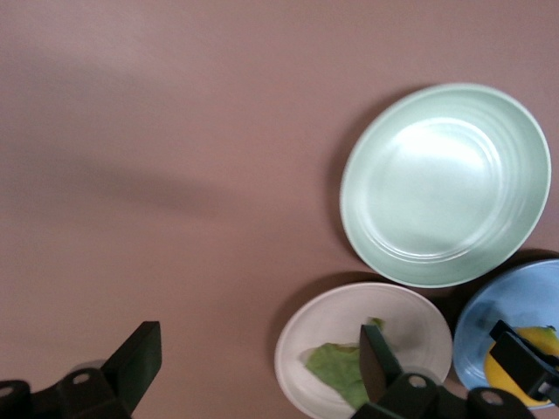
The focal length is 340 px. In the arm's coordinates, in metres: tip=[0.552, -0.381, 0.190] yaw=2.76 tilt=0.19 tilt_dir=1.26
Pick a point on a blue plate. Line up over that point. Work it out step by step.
Blue plate: pixel (522, 296)
Going straight down, the gripper lands at: (269, 222)
Offset right in the picture ~ 0.278 m
Offset up in the picture ~ -0.090 m
Picture right, in the arm's axes = (cos(yaw), sin(yaw)) = (cos(2.76), sin(2.76)) = (-0.928, 0.372)
Picture up, in the arm's axes = (-sin(yaw), cos(yaw)) = (-0.372, -0.928)
Move = offset right * picture right + offset up * picture up = 0.278 * (-0.928, 0.372) + (-0.090) * (-0.372, -0.928) = (-0.225, 0.187) m
Target = tip + move = (0.552, -0.381) + (-0.225, 0.187) = (0.327, -0.194) m
Distance to move = sqrt((-0.225)**2 + 0.187**2) = 0.293 m
Lined up before moving (within 0.02 m)? 0.293 >= 0.02, so no
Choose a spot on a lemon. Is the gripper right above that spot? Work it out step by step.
Lemon: pixel (540, 336)
Going straight down, the gripper lands at: (269, 222)
Offset right in the picture ~ 0.261 m
Offset up in the picture ~ -0.104 m
Picture right, in the arm's axes = (cos(yaw), sin(yaw)) = (cos(2.76), sin(2.76)) = (-0.928, 0.372)
Picture up, in the arm's axes = (-sin(yaw), cos(yaw)) = (-0.372, -0.928)
Move = offset right * picture right + offset up * picture up = 0.261 * (-0.928, 0.372) + (-0.104) * (-0.372, -0.928) = (-0.204, 0.194) m
Target = tip + move = (0.552, -0.381) + (-0.204, 0.194) = (0.348, -0.187) m
Distance to move = sqrt((-0.204)**2 + 0.194**2) = 0.282 m
Lined up (within 0.02 m)? 0.282 >= 0.02, so no
